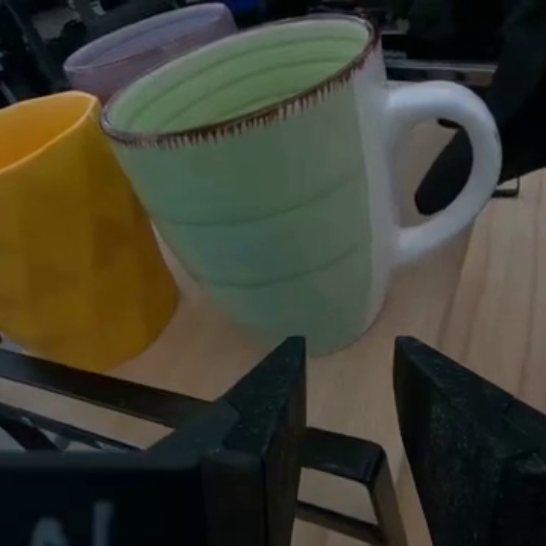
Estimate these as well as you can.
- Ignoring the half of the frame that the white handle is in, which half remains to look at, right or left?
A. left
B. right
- A. left
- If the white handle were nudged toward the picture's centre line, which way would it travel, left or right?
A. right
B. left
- B. left
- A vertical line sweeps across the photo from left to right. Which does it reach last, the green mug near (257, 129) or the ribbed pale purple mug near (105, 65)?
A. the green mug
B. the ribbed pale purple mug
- A. the green mug
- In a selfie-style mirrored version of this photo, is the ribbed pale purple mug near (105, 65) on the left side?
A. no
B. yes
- A. no
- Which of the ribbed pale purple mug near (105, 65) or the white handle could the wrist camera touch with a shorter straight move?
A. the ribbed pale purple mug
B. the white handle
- B. the white handle
